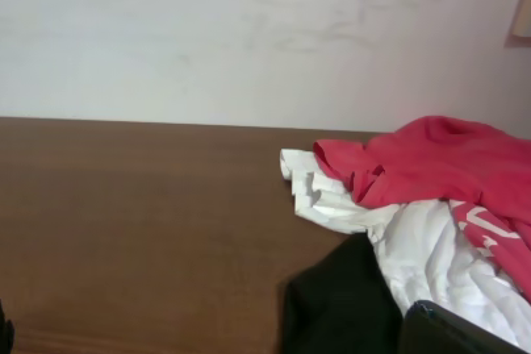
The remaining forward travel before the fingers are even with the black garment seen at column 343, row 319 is 14.9cm.
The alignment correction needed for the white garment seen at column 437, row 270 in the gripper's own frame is 17.7cm to the right and 13.7cm down.
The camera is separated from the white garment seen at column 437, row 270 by 32.5cm.
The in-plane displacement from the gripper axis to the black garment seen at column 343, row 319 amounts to 9.4cm to the right and 14.4cm down.
